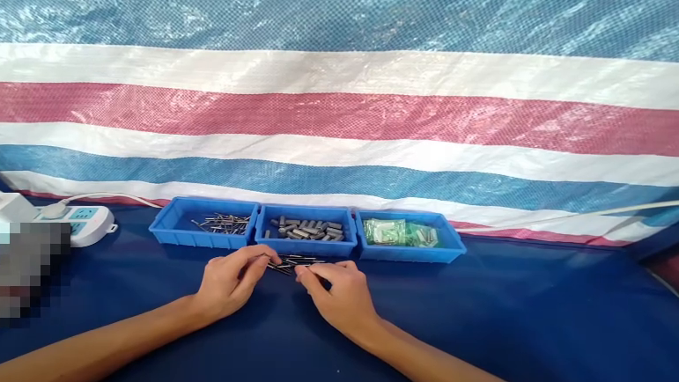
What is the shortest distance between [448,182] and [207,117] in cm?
35.9

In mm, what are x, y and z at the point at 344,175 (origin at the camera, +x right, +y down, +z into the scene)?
(4, -30, 420)

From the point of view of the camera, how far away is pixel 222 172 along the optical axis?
0.405m

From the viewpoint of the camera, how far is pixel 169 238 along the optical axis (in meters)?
0.377

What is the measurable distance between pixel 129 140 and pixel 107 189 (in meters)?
0.173

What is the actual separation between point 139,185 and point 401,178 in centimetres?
43.7

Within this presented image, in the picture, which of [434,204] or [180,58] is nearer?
[180,58]

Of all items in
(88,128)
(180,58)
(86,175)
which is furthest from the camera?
(86,175)

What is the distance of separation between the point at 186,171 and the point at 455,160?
1.298ft

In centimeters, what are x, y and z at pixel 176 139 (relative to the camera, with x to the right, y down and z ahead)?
(-21.7, -9.1, 33.3)

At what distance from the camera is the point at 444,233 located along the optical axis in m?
0.473

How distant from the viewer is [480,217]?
50.0 centimetres

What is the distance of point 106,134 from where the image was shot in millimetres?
336

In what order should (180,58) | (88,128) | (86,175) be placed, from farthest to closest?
1. (86,175)
2. (88,128)
3. (180,58)

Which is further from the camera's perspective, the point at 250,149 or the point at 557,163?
the point at 557,163

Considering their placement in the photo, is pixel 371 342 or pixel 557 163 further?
pixel 557 163

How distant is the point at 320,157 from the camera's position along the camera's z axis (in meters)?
0.381

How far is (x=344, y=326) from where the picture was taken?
11.91 inches

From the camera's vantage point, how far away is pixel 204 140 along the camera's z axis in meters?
0.349

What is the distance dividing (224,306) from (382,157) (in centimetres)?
31.3

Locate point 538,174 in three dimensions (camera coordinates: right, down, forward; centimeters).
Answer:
(26.5, -2.9, 43.1)

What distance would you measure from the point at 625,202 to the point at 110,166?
30.76 inches

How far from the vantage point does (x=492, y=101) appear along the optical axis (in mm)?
348
